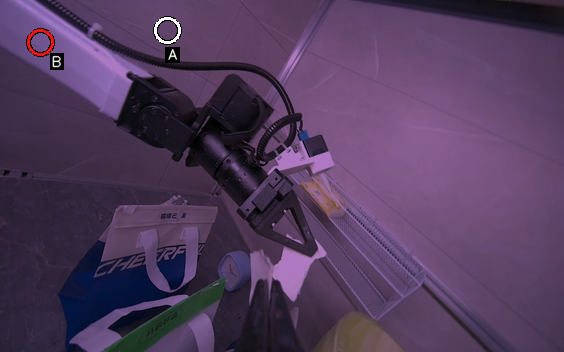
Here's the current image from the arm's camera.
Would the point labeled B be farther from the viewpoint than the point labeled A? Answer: No
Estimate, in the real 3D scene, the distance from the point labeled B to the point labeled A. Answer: Around 49.0 cm, point to point.
